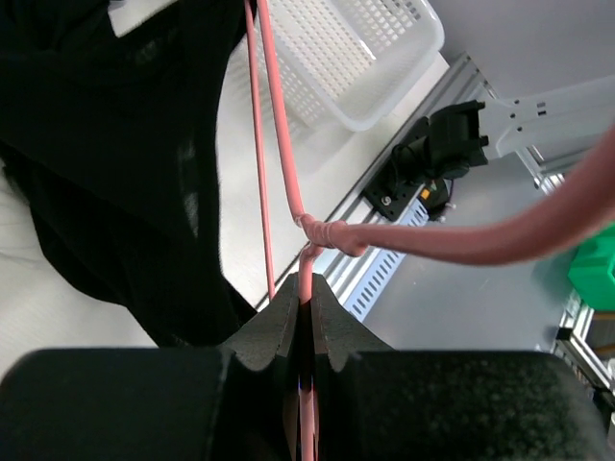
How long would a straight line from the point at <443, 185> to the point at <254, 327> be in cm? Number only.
60.1
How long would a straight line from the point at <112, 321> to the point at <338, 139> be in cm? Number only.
37.5
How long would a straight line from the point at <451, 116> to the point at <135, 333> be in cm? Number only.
45.3
